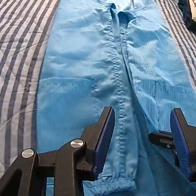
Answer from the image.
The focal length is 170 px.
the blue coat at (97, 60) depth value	319 millimetres
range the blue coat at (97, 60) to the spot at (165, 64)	161 millimetres
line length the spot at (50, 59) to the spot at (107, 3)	235 millimetres
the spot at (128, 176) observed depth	212 millimetres
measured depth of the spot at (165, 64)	361 millimetres
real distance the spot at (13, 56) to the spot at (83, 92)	158 millimetres
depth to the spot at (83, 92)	278 millimetres
